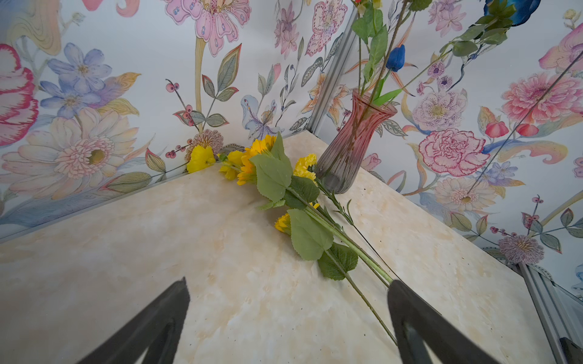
### For my lab report, what is the width of the yellow pompom flower at (201, 156)?
a. 19mm b. 49mm c. 79mm d. 31mm
b. 49mm

### How far does the camera sit from the vase?
a. 1390mm b. 472mm c. 275mm d. 810mm
b. 472mm

### I want the one farther from the camera, the thin green stem at (337, 263) or the yellow pompom flower at (201, 156).
a. the thin green stem b. the yellow pompom flower
b. the yellow pompom flower

